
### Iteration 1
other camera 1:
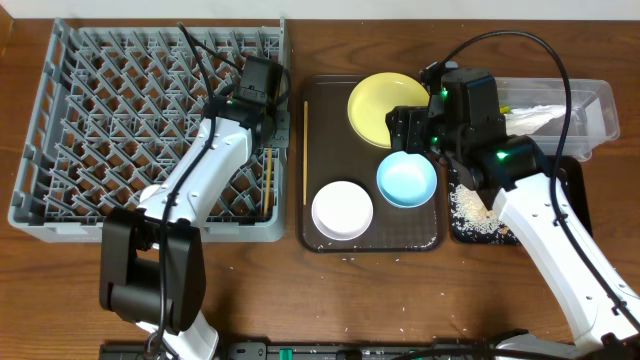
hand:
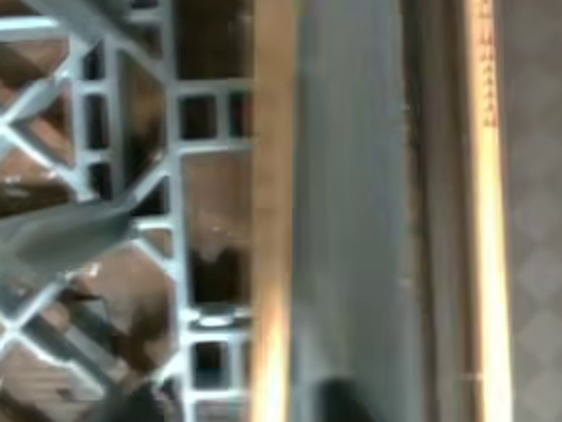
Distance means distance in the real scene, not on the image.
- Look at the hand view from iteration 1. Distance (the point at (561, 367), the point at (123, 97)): 145 millimeters.

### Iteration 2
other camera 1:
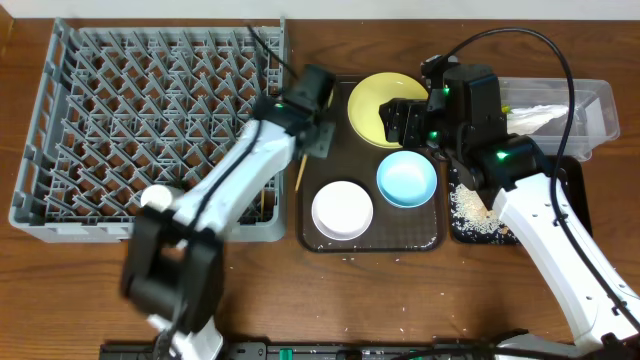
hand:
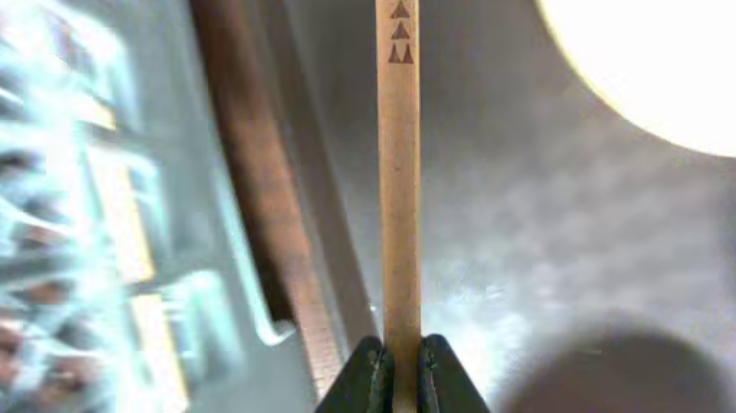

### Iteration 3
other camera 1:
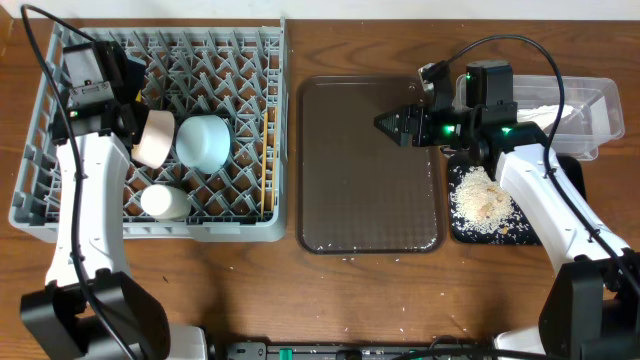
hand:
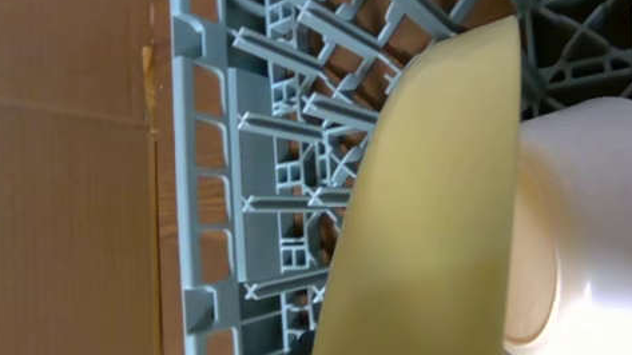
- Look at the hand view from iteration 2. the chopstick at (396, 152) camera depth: 82 millimeters.
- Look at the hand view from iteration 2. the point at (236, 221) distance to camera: 176 millimeters.
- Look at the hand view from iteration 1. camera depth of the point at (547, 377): 194 millimeters.
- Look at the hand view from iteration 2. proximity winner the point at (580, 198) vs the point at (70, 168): The point at (70, 168).
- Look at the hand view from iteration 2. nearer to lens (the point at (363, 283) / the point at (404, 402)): The point at (404, 402).
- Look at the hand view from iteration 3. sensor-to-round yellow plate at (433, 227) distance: 65 millimeters.
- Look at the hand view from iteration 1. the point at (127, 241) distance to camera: 170 millimeters.
